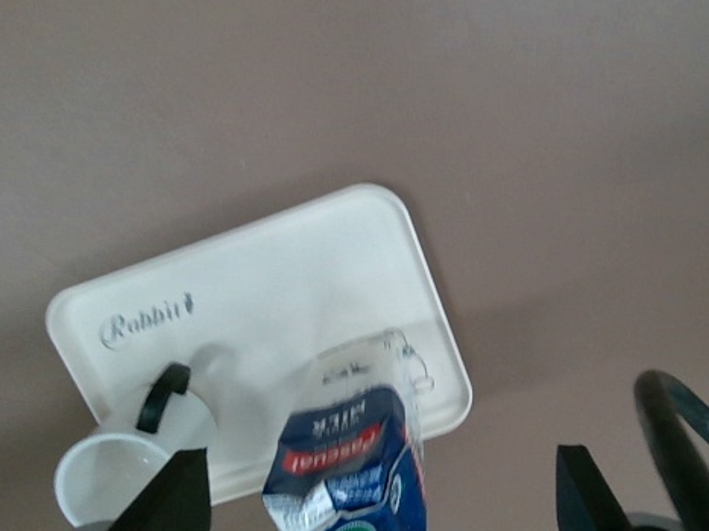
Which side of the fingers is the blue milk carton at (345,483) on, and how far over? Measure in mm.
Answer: Left by 25 mm
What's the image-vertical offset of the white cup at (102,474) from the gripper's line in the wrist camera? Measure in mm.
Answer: Down by 153 mm
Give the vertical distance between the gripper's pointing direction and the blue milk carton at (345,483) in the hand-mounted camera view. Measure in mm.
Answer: Down by 72 mm
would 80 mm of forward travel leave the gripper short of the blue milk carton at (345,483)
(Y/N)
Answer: Y
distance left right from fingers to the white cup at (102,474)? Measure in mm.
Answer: Left by 234 mm
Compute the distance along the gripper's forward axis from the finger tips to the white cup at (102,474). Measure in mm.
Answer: About 274 mm
